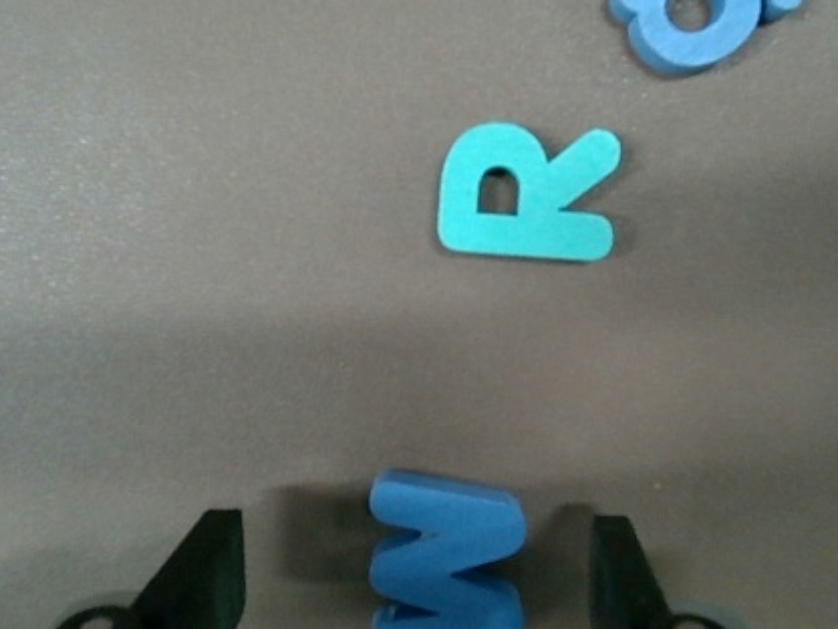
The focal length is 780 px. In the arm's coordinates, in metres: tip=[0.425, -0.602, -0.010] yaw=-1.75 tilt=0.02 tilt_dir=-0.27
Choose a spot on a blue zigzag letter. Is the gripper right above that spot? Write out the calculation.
Blue zigzag letter: at (452, 607)
Going straight down, the gripper lands at: (416, 568)
Offset right in the picture ≈ 0.008 m
Offset up in the picture ≈ -0.004 m
Picture right, in the arm's axes = (cos(yaw), sin(yaw)) = (cos(-1.75), sin(-1.75)) = (-0.178, -0.984)
Picture up, in the arm's axes = (-sin(yaw), cos(yaw)) = (0.984, -0.178)
Move = offset right * picture right + offset up * picture up = 0.008 * (-0.178, -0.984) + (-0.004) * (0.984, -0.178) = (-0.005, -0.007) m
New position = tip + move = (0.425, -0.602) + (-0.005, -0.007) = (0.420, -0.609) m
Distance to move = sqrt((-0.005)^2 + (-0.007)^2) = 0.009 m
Lined up (within 0.02 m)? 0.009 < 0.02, so yes
